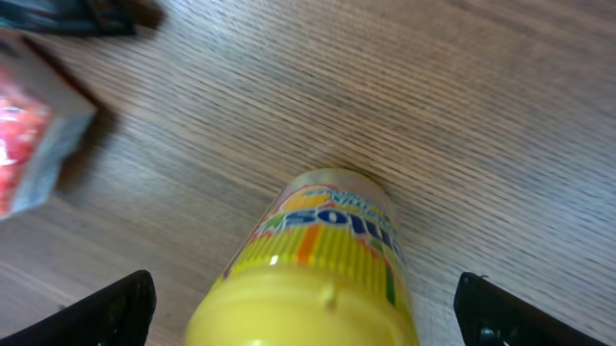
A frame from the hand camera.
**the depth at the can near [309, 289]?**
The can near [309, 289] sits about 6.3cm away.

